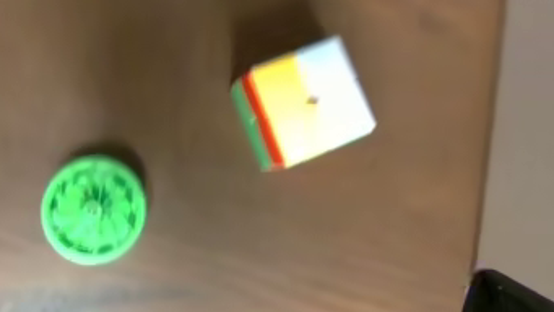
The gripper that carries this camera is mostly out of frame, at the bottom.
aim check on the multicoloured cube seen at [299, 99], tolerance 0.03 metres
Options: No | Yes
No
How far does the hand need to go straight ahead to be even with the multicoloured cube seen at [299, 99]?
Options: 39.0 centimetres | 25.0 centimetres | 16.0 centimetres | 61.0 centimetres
16.0 centimetres
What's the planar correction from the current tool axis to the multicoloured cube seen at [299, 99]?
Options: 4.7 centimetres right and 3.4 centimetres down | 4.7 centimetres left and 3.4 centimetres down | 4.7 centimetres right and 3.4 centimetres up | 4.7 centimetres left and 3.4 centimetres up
4.7 centimetres right and 3.4 centimetres down
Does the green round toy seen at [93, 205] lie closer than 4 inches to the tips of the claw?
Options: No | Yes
No
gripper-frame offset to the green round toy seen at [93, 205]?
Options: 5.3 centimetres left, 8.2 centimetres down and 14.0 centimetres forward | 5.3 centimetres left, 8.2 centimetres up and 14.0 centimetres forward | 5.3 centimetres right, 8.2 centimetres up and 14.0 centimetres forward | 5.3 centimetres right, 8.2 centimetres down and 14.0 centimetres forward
5.3 centimetres left, 8.2 centimetres down and 14.0 centimetres forward
